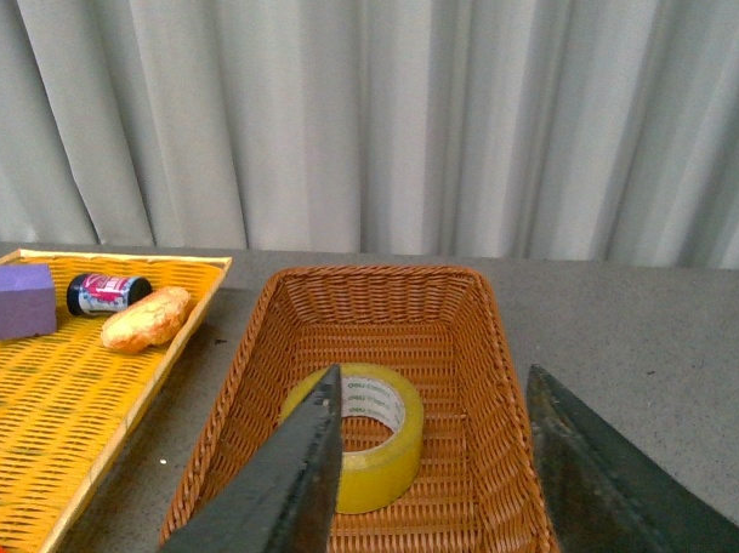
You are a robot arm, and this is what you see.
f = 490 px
[INFO] Tool tip up/down in camera frame to the tape: down
[INFO] required lateral move for the tape: left
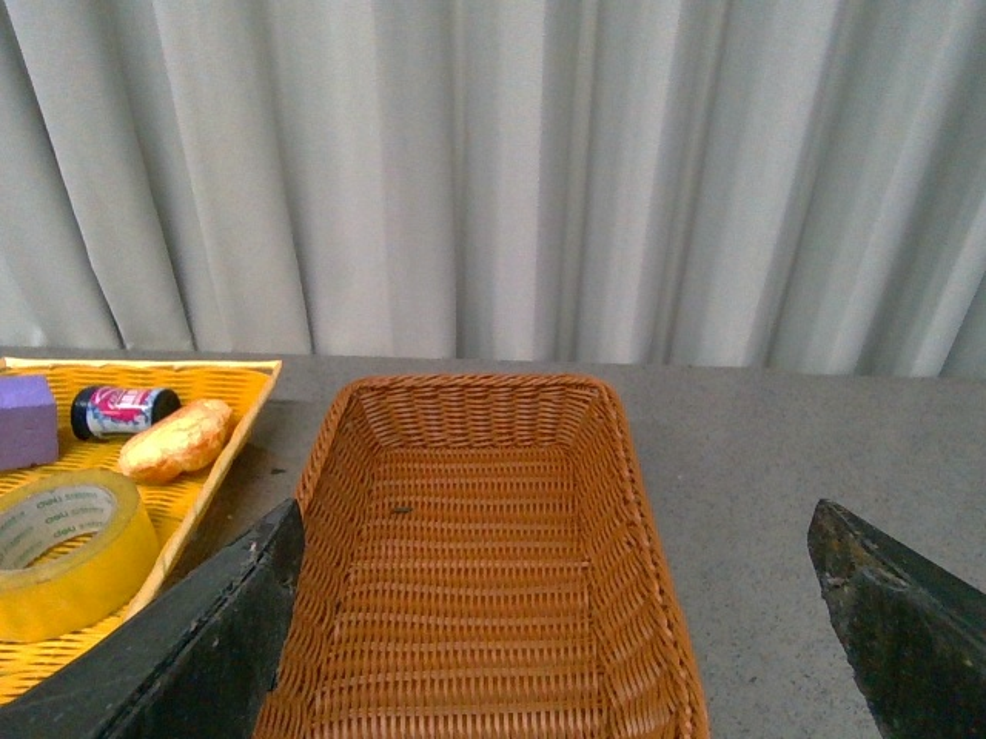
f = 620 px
[INFO] Tool tip up/down in camera frame to the brown basket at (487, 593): down
[INFO] required lateral move for the tape: left
